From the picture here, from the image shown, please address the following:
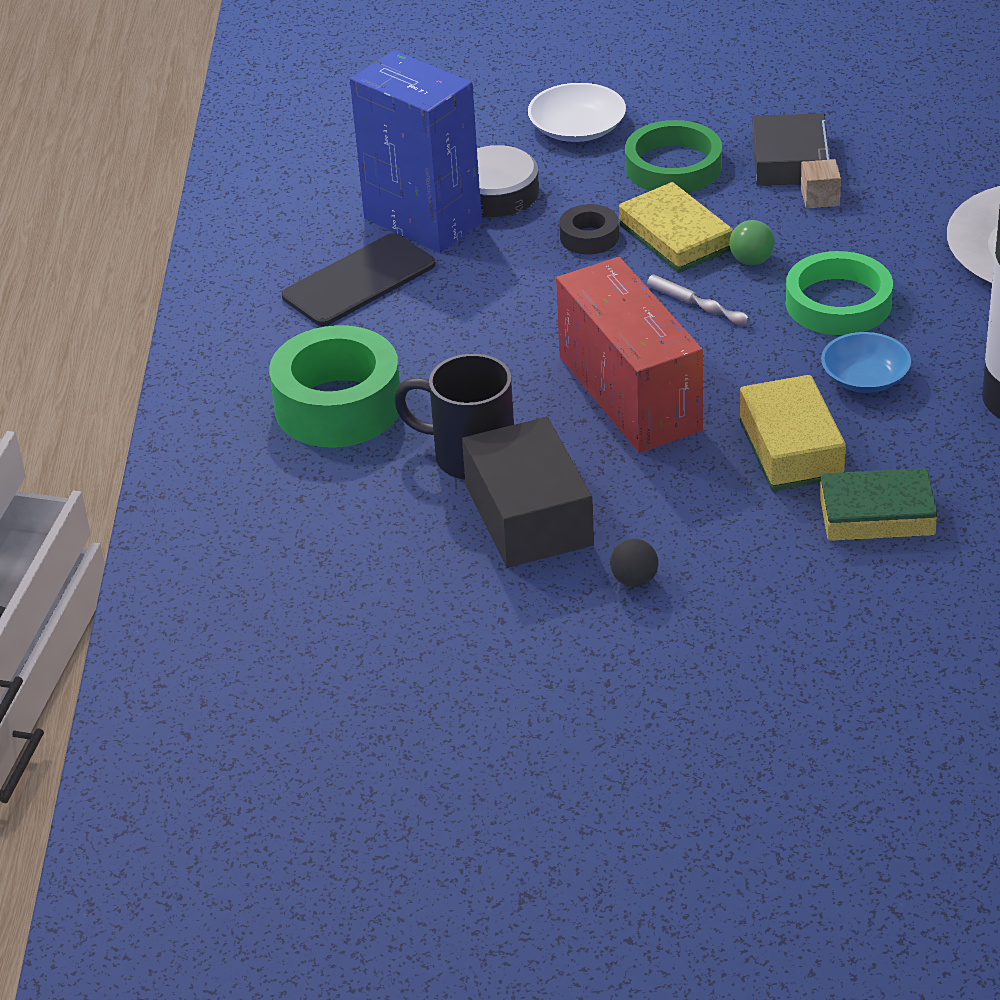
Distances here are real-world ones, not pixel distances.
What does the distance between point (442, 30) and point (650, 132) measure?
33.2 centimetres

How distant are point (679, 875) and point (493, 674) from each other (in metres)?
0.255

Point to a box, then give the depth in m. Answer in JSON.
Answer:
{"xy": [787, 146], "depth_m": 2.559}

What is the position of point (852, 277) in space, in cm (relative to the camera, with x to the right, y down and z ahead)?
(33.2, -21.0, 243.2)

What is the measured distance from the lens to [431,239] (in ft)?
8.193

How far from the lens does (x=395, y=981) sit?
1.837 m

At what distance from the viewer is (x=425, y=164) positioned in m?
2.440

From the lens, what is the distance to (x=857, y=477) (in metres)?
2.182

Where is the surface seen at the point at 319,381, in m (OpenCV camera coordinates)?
(-0.165, -0.108, 2.354)

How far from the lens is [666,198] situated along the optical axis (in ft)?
8.223

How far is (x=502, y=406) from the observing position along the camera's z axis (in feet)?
7.240

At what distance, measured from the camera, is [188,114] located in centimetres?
421.9

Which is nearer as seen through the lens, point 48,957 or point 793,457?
point 48,957

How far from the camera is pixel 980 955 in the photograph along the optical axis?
1.828 meters

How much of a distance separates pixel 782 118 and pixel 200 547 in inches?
31.29

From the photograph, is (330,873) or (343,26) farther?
(343,26)

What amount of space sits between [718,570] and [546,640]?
0.163 metres
